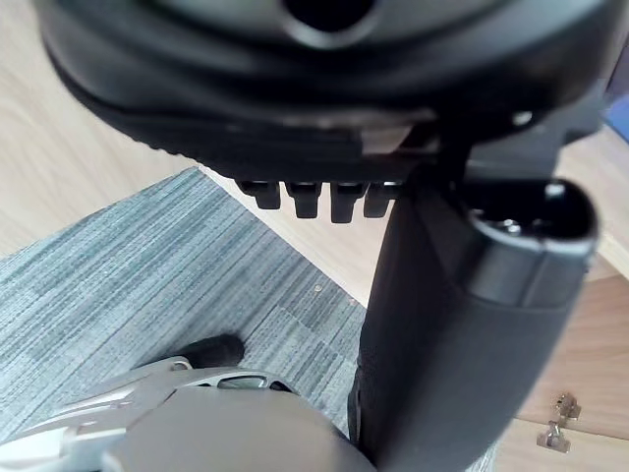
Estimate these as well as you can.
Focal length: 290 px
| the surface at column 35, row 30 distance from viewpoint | 24.8 centimetres |
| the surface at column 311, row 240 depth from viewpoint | 59.7 centimetres |
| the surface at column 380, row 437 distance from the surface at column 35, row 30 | 40.3 centimetres |
